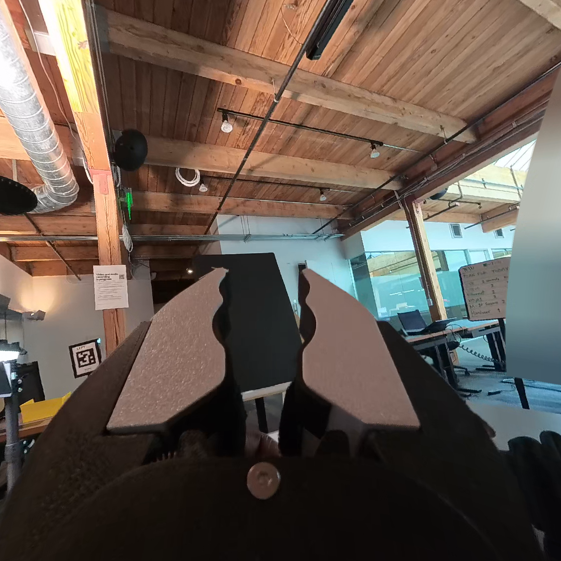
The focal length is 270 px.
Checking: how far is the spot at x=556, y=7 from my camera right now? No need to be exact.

240 centimetres.

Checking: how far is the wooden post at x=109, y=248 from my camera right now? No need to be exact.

267 centimetres.

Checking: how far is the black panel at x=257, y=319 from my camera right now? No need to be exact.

82 centimetres.

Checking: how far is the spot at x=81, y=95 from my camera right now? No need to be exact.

151 centimetres.

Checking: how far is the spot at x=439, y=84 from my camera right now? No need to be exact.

330 centimetres.

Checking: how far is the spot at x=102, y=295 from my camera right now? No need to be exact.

254 centimetres.

